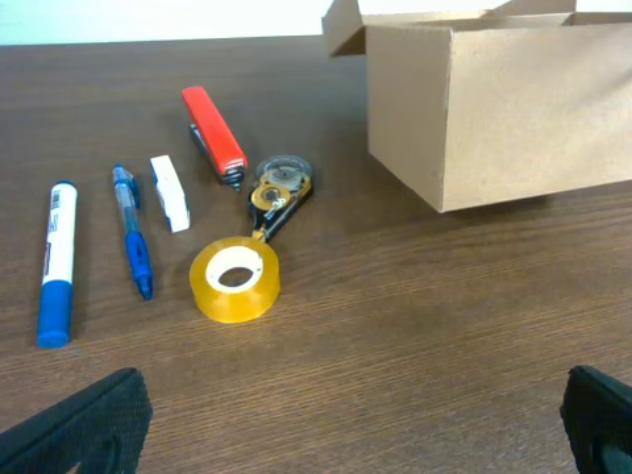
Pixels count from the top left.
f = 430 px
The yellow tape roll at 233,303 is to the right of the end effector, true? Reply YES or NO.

NO.

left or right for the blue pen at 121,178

Left.

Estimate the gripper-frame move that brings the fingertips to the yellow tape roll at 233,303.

Left: 0.074 m, down: 0.072 m, forward: 0.137 m.

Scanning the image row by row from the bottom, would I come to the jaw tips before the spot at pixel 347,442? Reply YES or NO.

NO.

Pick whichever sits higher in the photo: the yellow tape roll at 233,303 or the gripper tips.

The yellow tape roll at 233,303.

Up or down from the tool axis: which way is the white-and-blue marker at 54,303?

Down.

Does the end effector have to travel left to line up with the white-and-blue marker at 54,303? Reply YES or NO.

YES.

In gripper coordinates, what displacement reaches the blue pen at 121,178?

Left: 0.183 m, down: 0.030 m, forward: 0.241 m.

